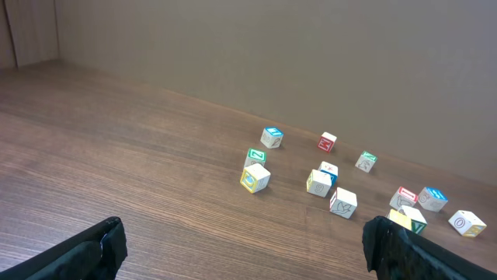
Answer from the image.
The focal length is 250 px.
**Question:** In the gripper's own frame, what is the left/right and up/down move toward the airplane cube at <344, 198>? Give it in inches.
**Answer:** Right by 5.6 inches, down by 6.7 inches.

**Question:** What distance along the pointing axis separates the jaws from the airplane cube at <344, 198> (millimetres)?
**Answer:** Roughly 229 millimetres.

